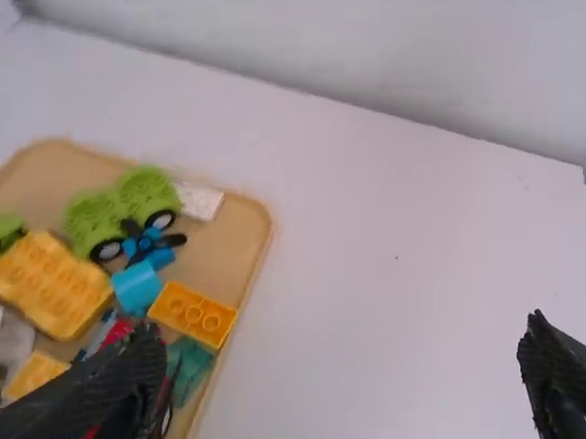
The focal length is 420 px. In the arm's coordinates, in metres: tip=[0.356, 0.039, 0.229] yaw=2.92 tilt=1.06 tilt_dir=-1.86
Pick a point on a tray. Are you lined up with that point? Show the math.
Tray: at (229, 249)
Where the gripper would land if it went straight down: (297, 437)
Gap right in the picture ≈ -0.071 m
Gap up in the picture ≈ 0.150 m
Picture right, in the arm's axes = (cos(yaw), sin(yaw)) = (cos(2.92), sin(2.92)) = (-0.976, 0.220)
Picture up, in the arm's axes = (-sin(yaw), cos(yaw)) = (-0.220, -0.976)
Move = gap right × picture right + gap up × picture up = -0.071 × (-0.976, 0.220) + 0.150 × (-0.220, -0.976) = (0.036, -0.162) m
Goal = tip + move = (0.356, 0.039) + (0.036, -0.162) = (0.392, -0.123) m
Distance to move = √(0.036² + (-0.162)²) = 0.166 m
Lined up (within 0.02 m)? 0.166 ≥ 0.02, so no
